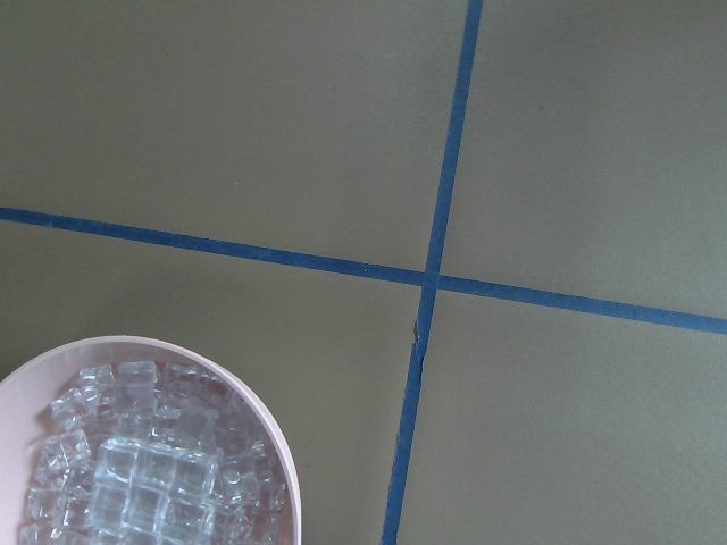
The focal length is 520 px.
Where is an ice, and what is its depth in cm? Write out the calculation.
Pixel: (144, 510)
Edge pixels: (127, 503), (162, 513)
Size in the image = sqrt((162 - 127)^2 + (513 - 503)^2) = 36 px
Real size: about 2.2 cm
Depth = focal length * real size / size in the image = 520 * 2.2 / 36 = 31.8 cm
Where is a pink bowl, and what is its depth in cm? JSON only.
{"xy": [34, 385], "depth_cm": 30.7}
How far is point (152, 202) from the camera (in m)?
0.395
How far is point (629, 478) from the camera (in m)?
0.343
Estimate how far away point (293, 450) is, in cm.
36.4
